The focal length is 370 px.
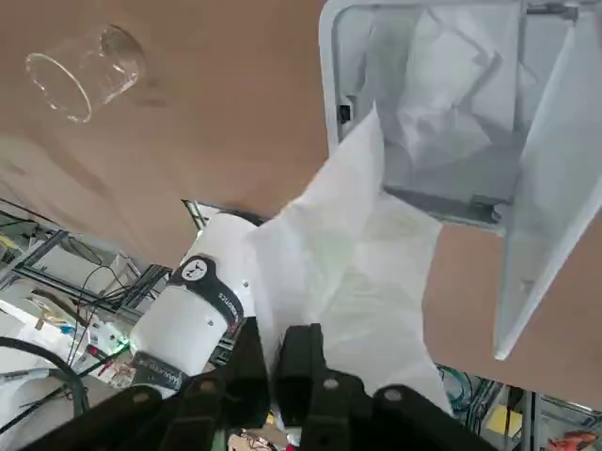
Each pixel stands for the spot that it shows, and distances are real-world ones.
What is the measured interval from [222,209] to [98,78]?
26.0 centimetres

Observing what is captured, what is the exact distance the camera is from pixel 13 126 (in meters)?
0.709

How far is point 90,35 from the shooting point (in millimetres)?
433

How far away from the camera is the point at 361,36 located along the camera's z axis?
0.234m

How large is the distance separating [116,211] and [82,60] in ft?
1.487

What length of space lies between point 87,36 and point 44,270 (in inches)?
72.28

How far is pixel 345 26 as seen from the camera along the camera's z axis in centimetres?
20.8

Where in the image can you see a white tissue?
(348, 273)

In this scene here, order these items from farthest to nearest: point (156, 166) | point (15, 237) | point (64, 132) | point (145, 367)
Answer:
point (15, 237), point (64, 132), point (156, 166), point (145, 367)

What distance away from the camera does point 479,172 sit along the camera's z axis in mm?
276

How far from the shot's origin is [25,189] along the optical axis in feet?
3.048

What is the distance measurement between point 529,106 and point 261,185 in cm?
33.4

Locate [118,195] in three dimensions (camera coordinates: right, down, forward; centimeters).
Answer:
(-37.2, -6.7, 72.8)

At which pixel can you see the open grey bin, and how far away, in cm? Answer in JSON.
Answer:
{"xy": [424, 113], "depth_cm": 30.2}

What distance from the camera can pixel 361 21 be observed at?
0.713 ft

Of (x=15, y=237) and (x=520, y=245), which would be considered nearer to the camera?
(x=520, y=245)

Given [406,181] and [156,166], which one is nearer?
[406,181]

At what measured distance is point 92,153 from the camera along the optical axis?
0.655 metres

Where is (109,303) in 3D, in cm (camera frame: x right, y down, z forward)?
(-86.8, 33.0, 161.5)

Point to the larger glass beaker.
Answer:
(87, 71)
